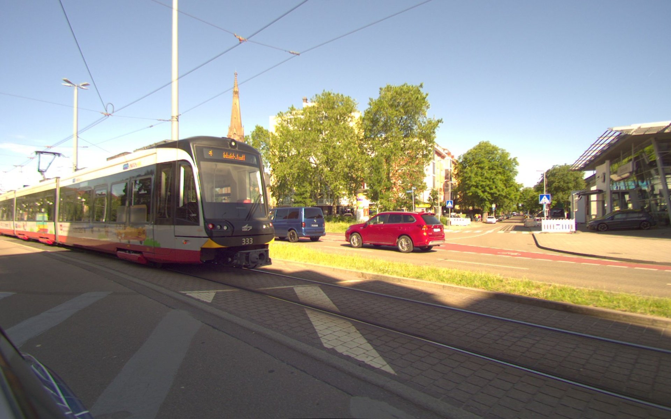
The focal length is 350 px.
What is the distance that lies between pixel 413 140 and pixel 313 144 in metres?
14.5

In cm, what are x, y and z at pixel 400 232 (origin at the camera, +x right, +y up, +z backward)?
(286, -94, -1425)

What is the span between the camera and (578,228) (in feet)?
86.7

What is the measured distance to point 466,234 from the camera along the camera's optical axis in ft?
87.3

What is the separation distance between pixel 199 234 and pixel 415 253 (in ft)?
27.7

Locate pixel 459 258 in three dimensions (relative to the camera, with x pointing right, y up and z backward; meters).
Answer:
(4.30, -1.64, -11.63)

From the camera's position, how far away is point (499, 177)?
230ft

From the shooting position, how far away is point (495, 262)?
425 inches

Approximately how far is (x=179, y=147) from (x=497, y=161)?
2969 inches

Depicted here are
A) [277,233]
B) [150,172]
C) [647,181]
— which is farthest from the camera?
[647,181]

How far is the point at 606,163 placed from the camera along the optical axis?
3477 cm

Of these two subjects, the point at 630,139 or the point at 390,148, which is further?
the point at 390,148

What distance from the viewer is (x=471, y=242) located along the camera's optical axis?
18795mm

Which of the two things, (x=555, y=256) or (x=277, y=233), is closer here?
(x=277, y=233)

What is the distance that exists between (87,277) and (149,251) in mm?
1609

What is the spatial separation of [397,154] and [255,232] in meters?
39.3

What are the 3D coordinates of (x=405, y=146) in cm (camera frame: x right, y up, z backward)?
(1041, 827, -4831)

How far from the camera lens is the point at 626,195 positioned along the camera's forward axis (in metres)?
36.4

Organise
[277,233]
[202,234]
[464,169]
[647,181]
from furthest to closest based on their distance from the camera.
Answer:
1. [464,169]
2. [647,181]
3. [277,233]
4. [202,234]

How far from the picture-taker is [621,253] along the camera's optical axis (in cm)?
1291

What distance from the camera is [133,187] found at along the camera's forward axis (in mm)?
9729

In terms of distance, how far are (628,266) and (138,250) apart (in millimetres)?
13916

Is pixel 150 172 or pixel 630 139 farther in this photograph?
pixel 630 139
